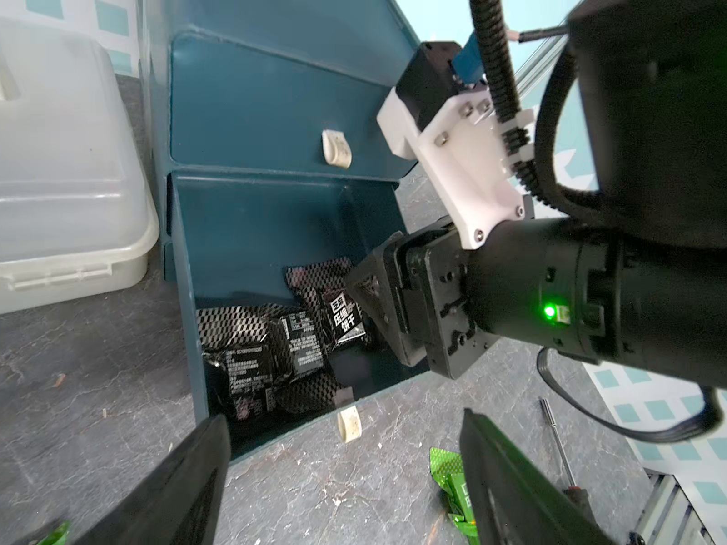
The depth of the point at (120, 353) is 23.6 centimeters.
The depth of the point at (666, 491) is 54.5 centimeters.
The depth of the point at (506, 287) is 14.6 centimeters.
